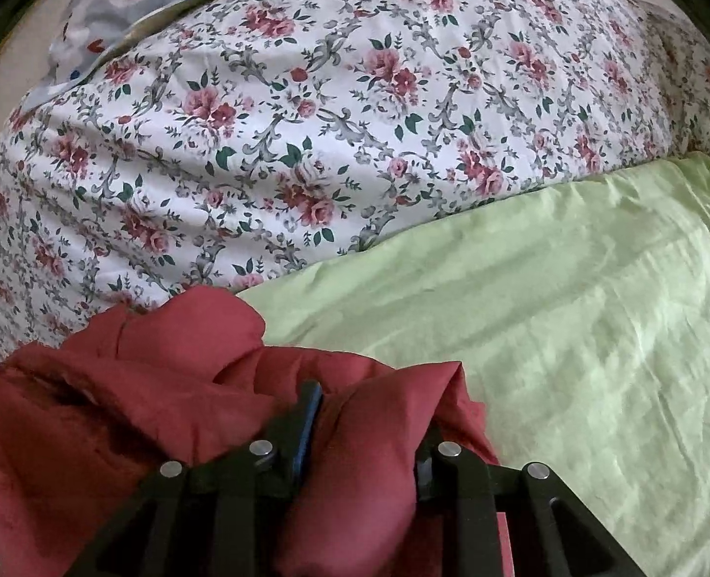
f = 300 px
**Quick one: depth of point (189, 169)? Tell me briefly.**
Close to 19.4 centimetres.

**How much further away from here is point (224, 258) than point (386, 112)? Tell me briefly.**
Looks like 3.5 centimetres.

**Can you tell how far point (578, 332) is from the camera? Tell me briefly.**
Roughly 14.3 centimetres.

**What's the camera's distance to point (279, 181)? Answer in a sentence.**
I'd estimate 21.4 centimetres.

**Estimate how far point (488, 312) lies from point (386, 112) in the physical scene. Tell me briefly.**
About 16.8 centimetres, straight-line.

